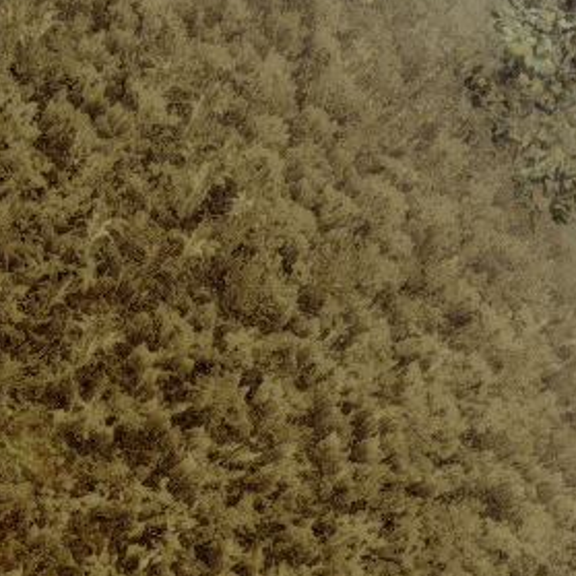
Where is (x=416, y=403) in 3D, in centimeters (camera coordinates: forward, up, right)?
(663, -120, 128)

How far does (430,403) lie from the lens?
283 inches

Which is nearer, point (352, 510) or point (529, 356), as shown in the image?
point (352, 510)

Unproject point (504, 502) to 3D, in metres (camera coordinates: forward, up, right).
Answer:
(7.56, -2.54, 2.53)

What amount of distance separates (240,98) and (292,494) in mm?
4734

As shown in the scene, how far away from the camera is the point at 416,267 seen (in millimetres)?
8463

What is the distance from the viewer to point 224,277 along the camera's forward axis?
640cm

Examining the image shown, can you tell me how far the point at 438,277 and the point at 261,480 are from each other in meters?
3.64

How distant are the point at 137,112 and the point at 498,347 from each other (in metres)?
5.15

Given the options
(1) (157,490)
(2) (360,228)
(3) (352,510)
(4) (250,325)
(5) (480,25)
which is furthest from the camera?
(5) (480,25)

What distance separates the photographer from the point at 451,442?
711 centimetres

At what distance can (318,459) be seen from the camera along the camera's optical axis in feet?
20.8

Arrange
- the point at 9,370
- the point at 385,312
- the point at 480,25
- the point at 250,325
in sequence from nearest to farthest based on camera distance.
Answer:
the point at 9,370 < the point at 250,325 < the point at 385,312 < the point at 480,25

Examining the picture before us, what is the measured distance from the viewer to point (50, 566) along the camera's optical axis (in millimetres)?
4426

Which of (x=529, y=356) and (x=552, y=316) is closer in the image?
(x=529, y=356)

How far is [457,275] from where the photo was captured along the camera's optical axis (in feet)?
30.8

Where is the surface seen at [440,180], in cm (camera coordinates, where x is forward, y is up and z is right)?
(978, 139, 209)

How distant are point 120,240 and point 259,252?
1.53 meters

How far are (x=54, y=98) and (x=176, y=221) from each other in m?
1.62

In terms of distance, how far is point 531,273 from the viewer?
9679 mm

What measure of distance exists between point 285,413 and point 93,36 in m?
4.44

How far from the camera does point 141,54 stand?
7614mm
